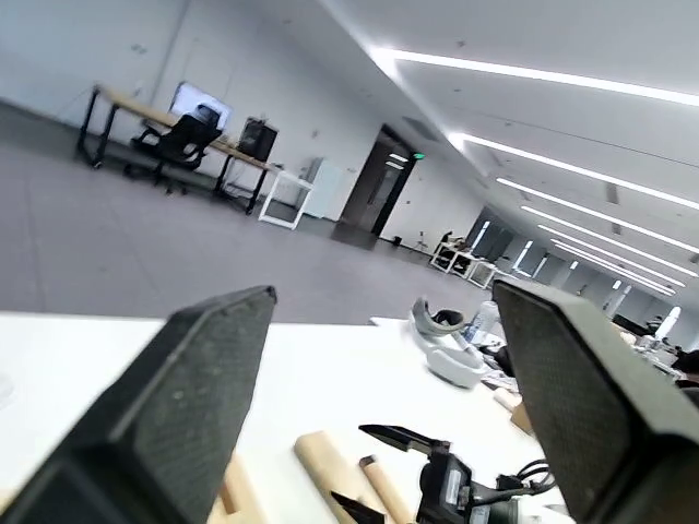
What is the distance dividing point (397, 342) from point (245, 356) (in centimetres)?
88.3

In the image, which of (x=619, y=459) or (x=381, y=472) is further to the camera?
(x=381, y=472)

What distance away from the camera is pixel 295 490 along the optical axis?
360 millimetres

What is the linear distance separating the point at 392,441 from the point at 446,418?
1.063 ft

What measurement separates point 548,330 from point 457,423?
0.712 metres

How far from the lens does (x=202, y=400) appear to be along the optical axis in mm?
62

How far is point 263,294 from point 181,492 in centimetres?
4.8

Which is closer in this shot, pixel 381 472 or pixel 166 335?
pixel 166 335

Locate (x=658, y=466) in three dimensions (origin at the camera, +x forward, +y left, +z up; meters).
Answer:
(0.046, -0.042, -0.027)

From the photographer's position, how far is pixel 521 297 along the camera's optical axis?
0.079m

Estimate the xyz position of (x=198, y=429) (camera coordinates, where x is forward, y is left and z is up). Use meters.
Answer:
(0.061, 0.030, -0.028)

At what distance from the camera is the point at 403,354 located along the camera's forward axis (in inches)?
35.07

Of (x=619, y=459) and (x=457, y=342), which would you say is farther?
(x=457, y=342)

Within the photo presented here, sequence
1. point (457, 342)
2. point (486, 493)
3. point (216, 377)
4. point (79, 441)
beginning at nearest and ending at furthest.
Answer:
point (79, 441) < point (216, 377) < point (486, 493) < point (457, 342)

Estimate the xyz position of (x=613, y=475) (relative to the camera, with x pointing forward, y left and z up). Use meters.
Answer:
(0.051, -0.039, -0.031)

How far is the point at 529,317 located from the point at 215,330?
2.68 inches

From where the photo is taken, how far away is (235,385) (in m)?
0.074

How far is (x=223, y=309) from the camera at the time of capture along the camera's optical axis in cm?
7.0

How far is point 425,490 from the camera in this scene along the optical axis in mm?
331

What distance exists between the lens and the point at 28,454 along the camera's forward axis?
0.273 m

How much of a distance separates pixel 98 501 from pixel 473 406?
87.0 centimetres

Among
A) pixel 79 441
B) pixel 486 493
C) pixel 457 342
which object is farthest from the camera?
pixel 457 342

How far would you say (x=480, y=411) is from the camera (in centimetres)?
80.8
